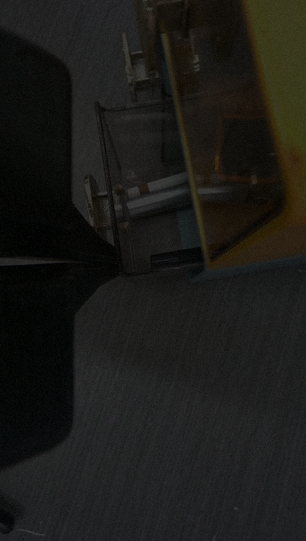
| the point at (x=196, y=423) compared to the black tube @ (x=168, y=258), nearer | The black tube @ (x=168, y=258) |
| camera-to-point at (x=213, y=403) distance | 17.3 cm |
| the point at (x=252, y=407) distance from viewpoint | 17.2 cm |
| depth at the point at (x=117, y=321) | 18.1 cm |
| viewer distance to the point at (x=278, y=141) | 6.4 cm |
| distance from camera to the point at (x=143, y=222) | 18.7 cm |
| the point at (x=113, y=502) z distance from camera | 16.8 cm |
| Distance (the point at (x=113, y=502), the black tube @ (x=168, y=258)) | 15.4 cm |
